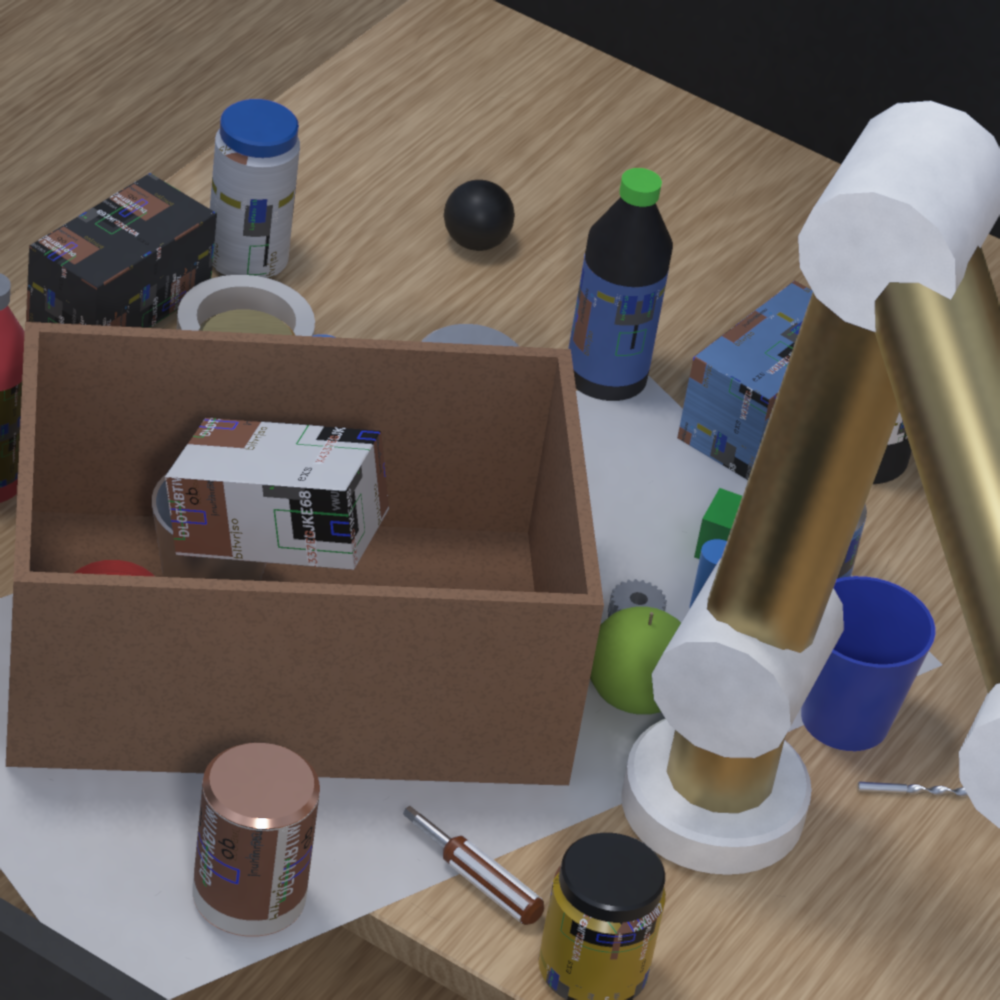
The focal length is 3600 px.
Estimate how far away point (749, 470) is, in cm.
269.7
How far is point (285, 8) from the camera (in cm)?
418.1
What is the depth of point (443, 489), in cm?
259.2
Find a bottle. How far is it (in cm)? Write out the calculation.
Position in the image: (621, 292)
Edges: (581, 276), (664, 292)
Apparent size = sqrt((664 - 581)**2 + (292 - 276)**2) = 85 px
True size ~ 6.4 cm
Distance = focal length * true size / apparent size = 3600 * 6.4 / 85 = 271.1 cm
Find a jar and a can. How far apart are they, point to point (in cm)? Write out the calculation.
Jar: at (603, 919), depth ~ 224.1 cm
Can: at (255, 839), depth ~ 224.4 cm
Difference across the image ~ 22.3 cm
Depth difference = 224.4 - 224.1 = 0.3 cm
Straight-line distance = sqrt(difference across the image**2 + depth difference**2) = sqrt(22.3**2 + 0.3**2) = 22.3 cm
